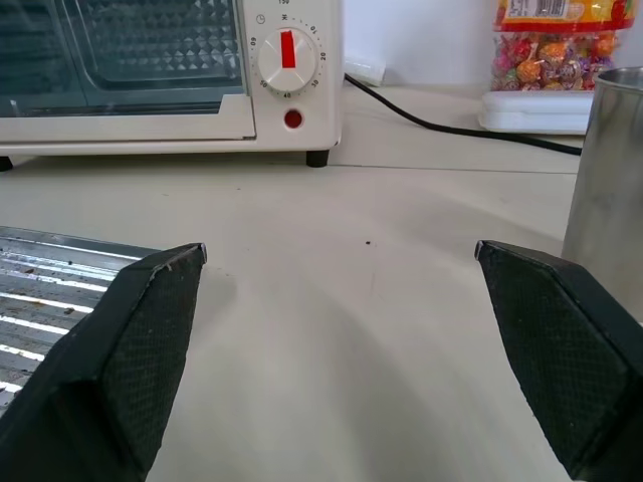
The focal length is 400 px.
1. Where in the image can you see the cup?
column 607, row 191
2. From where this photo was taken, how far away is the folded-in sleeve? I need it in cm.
The camera can't see the folded-in sleeve from here.
